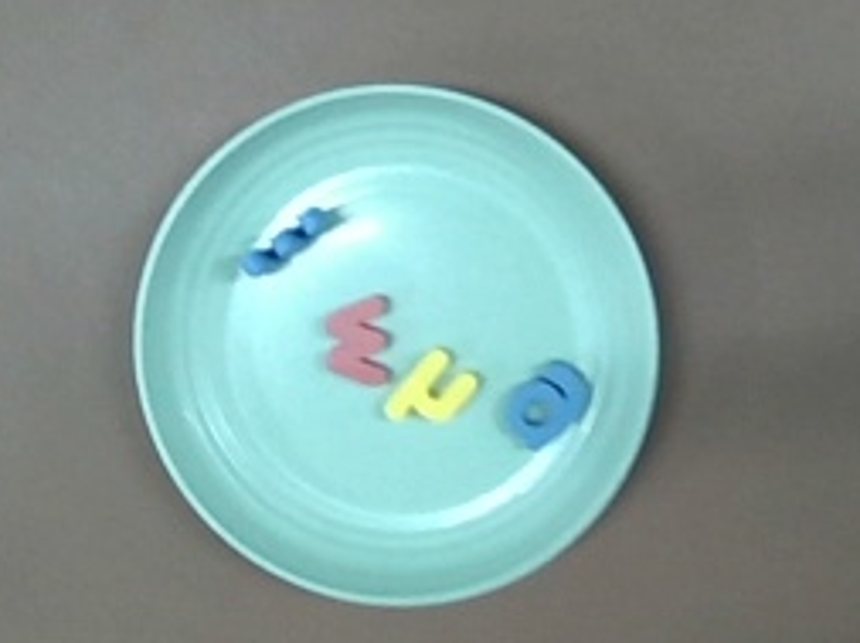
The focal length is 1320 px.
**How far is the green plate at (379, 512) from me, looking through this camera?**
0.527 m

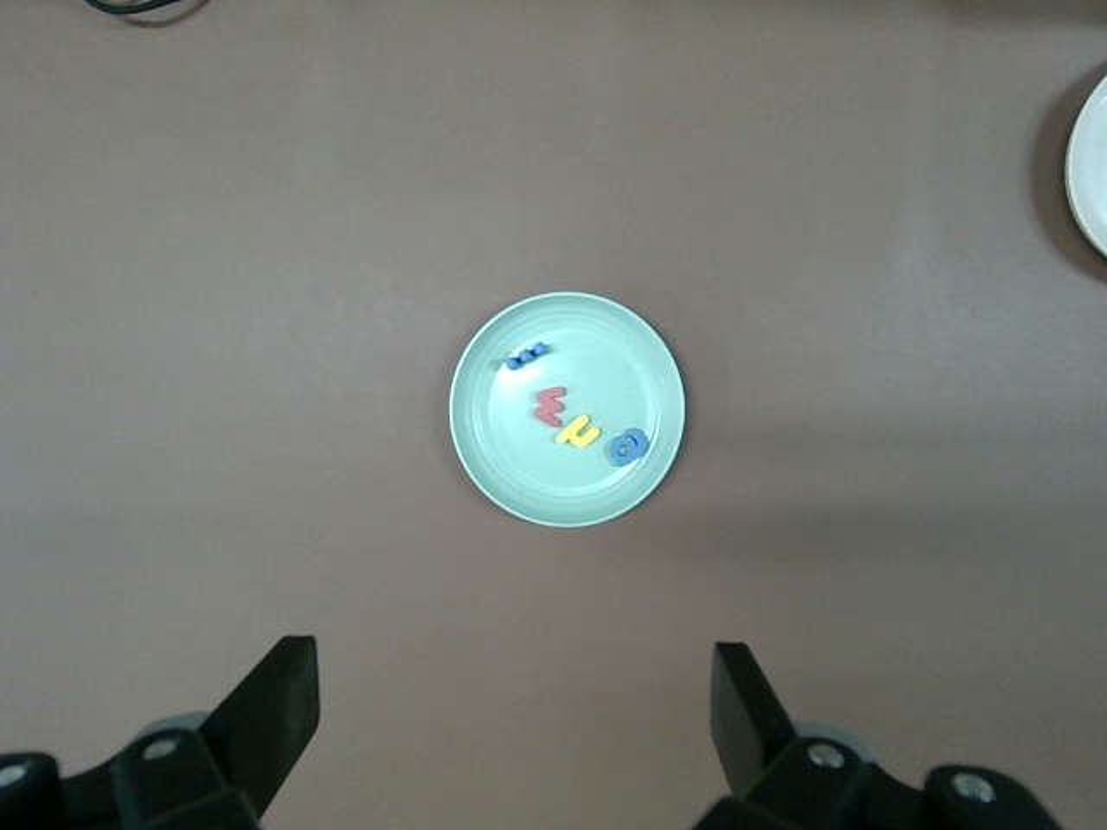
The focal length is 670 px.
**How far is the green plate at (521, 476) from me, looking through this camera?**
0.591 m

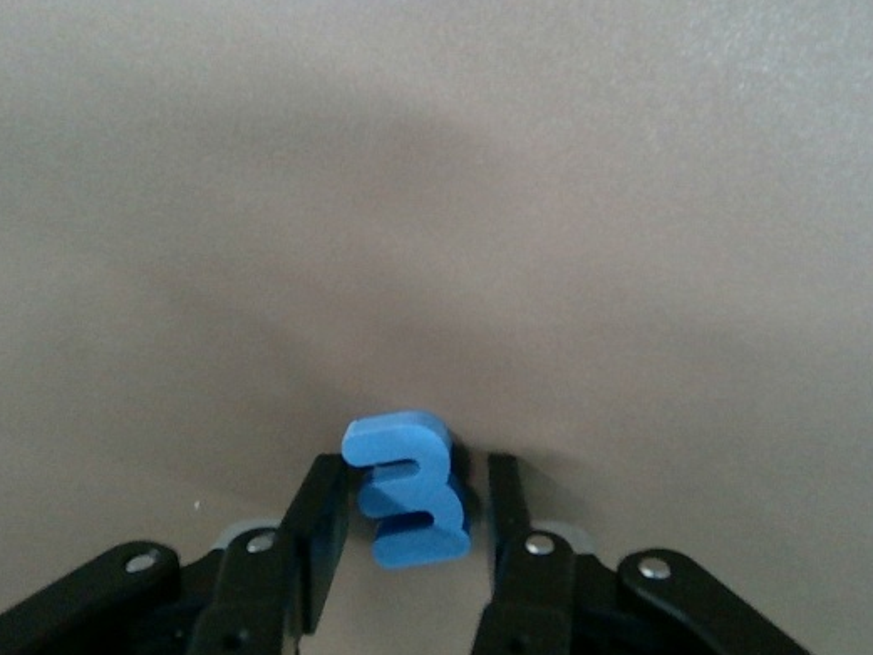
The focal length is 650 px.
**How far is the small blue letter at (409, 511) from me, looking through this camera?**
0.155 m

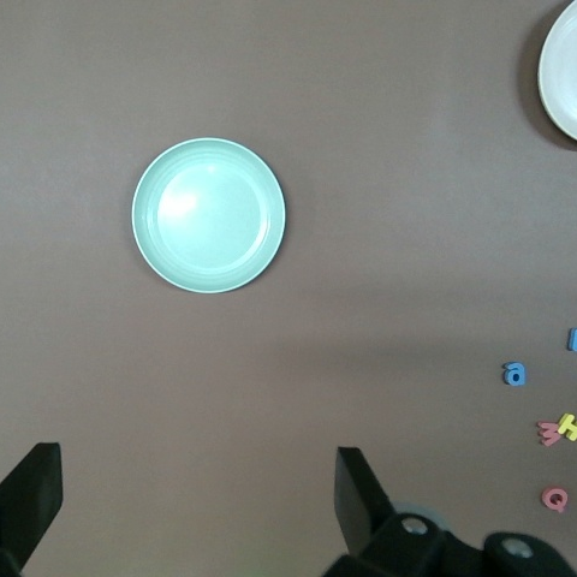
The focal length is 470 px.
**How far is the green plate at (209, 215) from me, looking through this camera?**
0.624 m

